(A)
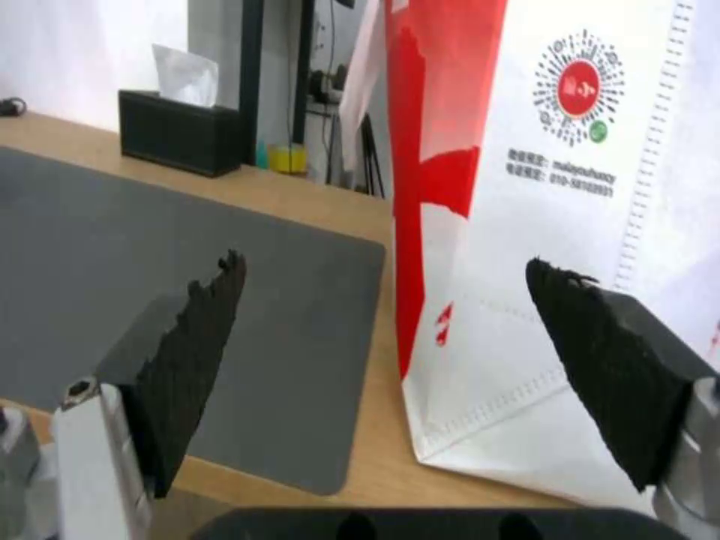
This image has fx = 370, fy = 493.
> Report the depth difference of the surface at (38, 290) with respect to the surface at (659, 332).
Just about 24.2 cm.
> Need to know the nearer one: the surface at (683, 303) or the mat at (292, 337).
It's the surface at (683, 303).
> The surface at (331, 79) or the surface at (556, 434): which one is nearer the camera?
I'd say the surface at (556, 434).
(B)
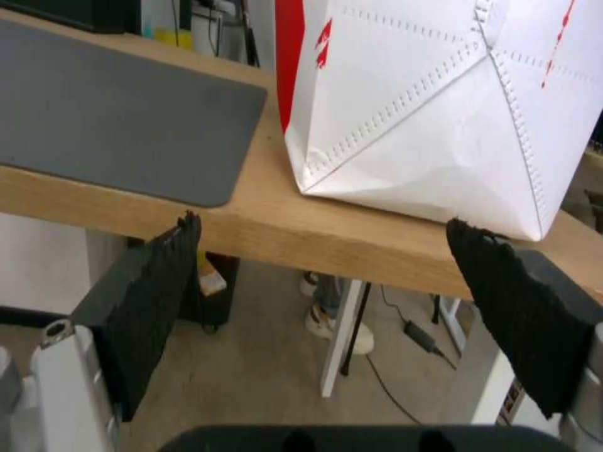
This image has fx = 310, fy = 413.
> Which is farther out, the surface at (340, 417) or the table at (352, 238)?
Looks like the surface at (340, 417).
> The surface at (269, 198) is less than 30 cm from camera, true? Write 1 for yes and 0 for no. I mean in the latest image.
1
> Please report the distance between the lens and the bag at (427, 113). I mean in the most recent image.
Maybe 19.9 cm.
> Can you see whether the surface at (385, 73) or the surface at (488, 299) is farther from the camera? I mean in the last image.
The surface at (385, 73) sits farther back.
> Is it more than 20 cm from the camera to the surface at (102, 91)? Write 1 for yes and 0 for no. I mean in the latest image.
1
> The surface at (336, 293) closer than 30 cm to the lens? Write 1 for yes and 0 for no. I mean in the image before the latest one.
0
